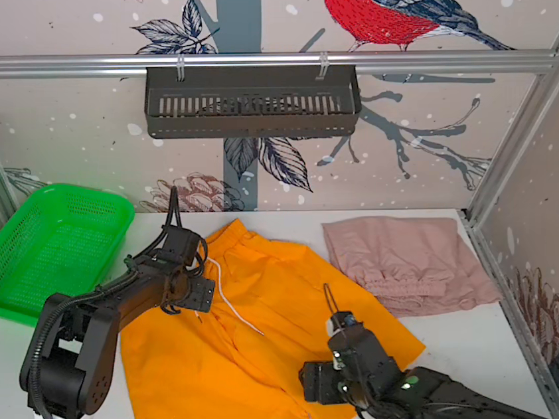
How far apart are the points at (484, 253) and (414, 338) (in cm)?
37.9
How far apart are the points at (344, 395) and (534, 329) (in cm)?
58.3
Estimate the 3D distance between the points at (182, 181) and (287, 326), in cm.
44.7
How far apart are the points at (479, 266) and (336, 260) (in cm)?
34.3
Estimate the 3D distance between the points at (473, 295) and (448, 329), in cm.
9.4
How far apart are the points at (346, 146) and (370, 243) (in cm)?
23.4
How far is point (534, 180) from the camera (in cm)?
104.7
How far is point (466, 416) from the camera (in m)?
0.553
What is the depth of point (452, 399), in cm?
57.9
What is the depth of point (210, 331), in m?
0.999
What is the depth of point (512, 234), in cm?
111.3
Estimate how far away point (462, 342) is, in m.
1.006
